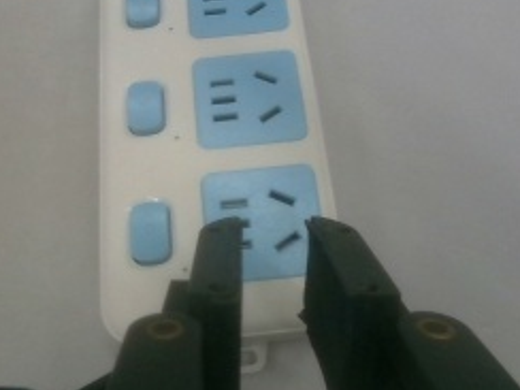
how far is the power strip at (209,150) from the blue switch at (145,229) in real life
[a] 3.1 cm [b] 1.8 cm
[a] 3.1 cm
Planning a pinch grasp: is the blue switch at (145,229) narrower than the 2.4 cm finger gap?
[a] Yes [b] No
[a] Yes
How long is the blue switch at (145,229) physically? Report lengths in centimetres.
1.9 cm.
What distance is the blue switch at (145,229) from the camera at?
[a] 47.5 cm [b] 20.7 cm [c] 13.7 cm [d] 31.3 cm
[c] 13.7 cm
